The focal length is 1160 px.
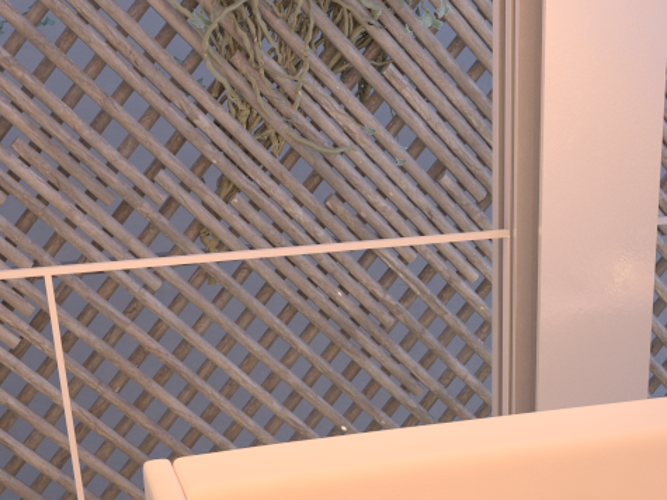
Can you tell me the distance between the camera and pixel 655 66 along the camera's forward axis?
1428 mm

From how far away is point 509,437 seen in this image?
1.08 metres

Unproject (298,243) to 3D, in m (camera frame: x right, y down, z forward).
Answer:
(-0.09, 0.00, 2.98)

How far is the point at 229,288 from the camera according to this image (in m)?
2.93

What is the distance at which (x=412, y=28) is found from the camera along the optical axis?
303 centimetres

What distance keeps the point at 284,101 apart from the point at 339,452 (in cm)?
193

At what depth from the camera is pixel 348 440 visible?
1095 millimetres

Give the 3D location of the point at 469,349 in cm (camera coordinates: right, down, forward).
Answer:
(37, 27, 323)

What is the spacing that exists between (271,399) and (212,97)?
0.72m

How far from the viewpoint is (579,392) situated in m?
1.45

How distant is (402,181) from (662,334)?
36.3 inches

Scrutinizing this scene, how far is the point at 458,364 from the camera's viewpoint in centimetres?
316

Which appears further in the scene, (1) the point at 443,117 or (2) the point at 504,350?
(1) the point at 443,117

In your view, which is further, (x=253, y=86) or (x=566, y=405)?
(x=253, y=86)

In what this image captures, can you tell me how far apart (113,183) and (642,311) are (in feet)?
5.33

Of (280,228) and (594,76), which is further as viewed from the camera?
(280,228)

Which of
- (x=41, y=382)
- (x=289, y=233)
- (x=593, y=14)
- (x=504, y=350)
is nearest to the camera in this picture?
(x=593, y=14)

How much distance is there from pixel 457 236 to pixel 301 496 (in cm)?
58

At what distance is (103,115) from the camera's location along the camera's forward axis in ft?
9.35

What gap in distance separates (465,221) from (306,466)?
2.15 m

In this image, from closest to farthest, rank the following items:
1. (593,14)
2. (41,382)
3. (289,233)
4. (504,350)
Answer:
(593,14)
(504,350)
(41,382)
(289,233)

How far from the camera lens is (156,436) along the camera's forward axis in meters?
2.89

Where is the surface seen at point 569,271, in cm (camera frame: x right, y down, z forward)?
(28, 3, 143)
